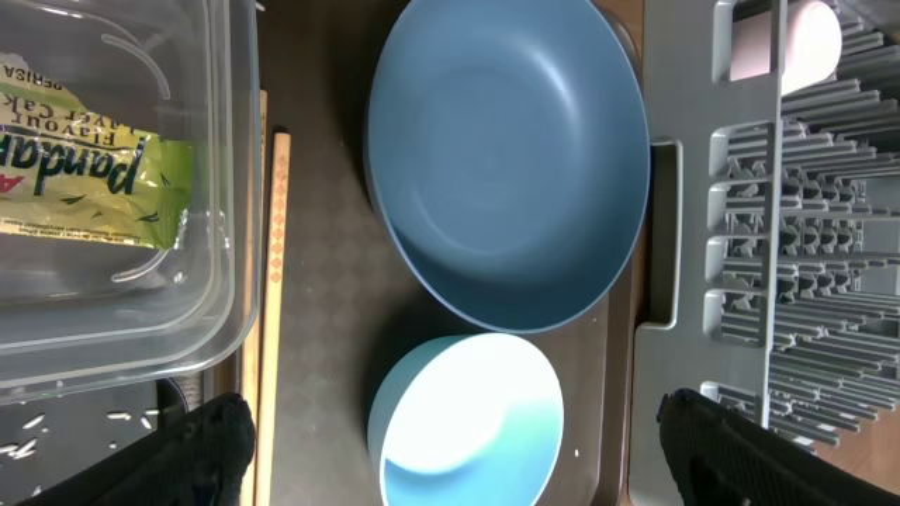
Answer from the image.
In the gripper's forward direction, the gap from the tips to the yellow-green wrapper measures 8.7 cm.
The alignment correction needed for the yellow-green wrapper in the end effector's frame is 12.9 cm left and 2.6 cm up.
